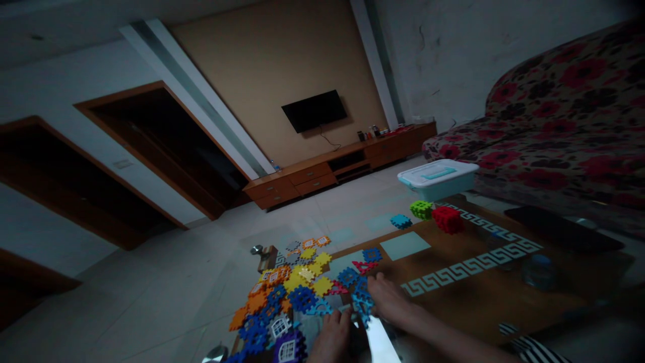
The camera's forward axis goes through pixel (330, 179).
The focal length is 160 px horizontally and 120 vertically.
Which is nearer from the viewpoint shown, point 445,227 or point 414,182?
point 445,227

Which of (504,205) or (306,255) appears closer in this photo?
(306,255)

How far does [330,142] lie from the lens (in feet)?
7.337

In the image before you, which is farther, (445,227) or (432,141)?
(432,141)

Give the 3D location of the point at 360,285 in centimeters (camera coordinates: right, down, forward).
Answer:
(7.7, 36.7, 41.5)

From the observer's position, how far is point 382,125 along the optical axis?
2.486 meters

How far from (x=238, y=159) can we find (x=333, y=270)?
6.797ft

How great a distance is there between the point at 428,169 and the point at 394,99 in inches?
85.98

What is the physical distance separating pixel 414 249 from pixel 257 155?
2.109 metres

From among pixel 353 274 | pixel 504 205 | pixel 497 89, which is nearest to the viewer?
pixel 353 274

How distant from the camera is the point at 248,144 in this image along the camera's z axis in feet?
6.563

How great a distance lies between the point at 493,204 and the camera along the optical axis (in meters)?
0.952

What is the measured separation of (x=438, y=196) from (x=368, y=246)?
22.18 inches

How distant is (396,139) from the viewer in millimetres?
2009

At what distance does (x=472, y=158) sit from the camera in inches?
38.80

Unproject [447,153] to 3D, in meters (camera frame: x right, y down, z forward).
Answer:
(0.787, -0.224, 1.076)

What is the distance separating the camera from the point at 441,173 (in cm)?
61.7

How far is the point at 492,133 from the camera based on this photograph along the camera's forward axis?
1080 mm

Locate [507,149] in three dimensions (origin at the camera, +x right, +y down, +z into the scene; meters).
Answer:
(0.996, -0.219, 0.895)

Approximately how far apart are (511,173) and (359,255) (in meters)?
0.950

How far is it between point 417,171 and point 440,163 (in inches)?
4.91

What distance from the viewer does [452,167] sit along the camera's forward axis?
649 mm

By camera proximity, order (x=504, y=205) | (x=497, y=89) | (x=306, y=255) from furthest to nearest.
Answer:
(x=497, y=89)
(x=504, y=205)
(x=306, y=255)
